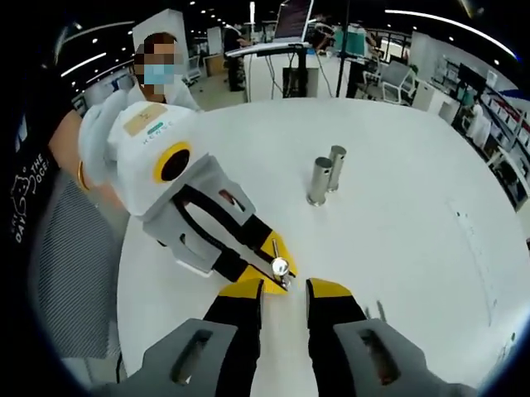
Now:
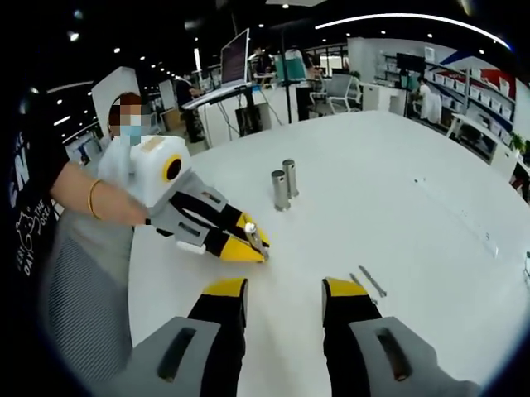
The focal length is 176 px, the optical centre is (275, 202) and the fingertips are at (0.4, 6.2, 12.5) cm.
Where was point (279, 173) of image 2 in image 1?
[325, 163]
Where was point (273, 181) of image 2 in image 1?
[314, 169]
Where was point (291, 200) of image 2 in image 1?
[327, 194]
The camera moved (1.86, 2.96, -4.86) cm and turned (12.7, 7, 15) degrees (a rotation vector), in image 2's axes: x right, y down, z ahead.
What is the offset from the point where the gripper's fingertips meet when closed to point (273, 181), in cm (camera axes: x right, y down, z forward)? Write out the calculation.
Match in image 1: (314, 169)
Lens distortion: small
Corrected for the turn = (314, 169) rotated by (-12.7, -7, -15) degrees = (287, 202)
Shift in y = 202 - 181 = 21 px
Pixels from centre = 202 - 202 = 0 px
Depth = (focal length · move down - pixels from centre · move ahead) / shift = (176 · 2.96 - 0 · (-4.86)) / 21 = (520.96 - 0) / 21 = 520.96 / 21 = 24.8 cm
Right of the camera = (x - centre x) · depth / focal length = (273 - 275) · 24.8 / 176 = -0.3 cm
Down from the camera = (y - centre y) · depth / focal length = (181 - 202) · 24.8 / 176 = -3.0 cm
From the fingertips = (right, down, depth) - fingertips = (-0.3, -3.0, 24.8) - (0.4, 6.2, 12.5) = (-0.7, -9.2, 12.3) cm
Is that point where the fingertips would close? no
